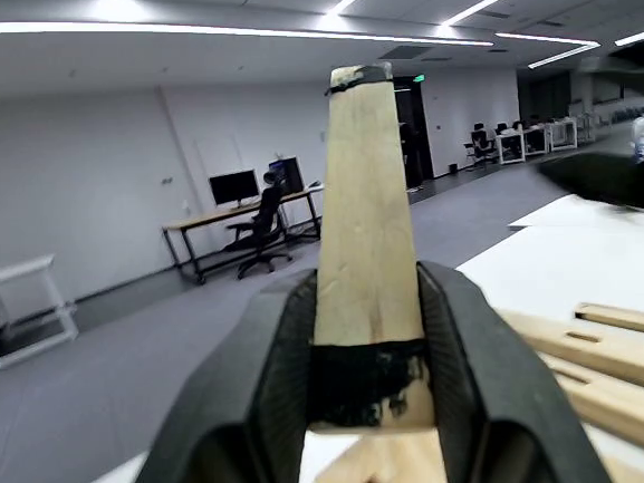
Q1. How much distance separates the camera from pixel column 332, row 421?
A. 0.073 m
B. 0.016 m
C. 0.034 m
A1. A

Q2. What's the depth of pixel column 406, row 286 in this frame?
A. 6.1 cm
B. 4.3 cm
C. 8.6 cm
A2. C

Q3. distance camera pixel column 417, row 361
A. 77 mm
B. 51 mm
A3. A

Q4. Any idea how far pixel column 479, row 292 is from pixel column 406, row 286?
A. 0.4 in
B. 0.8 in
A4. B

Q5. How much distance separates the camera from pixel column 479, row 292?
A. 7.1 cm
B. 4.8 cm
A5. A

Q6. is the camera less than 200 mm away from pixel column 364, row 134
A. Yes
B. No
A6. A

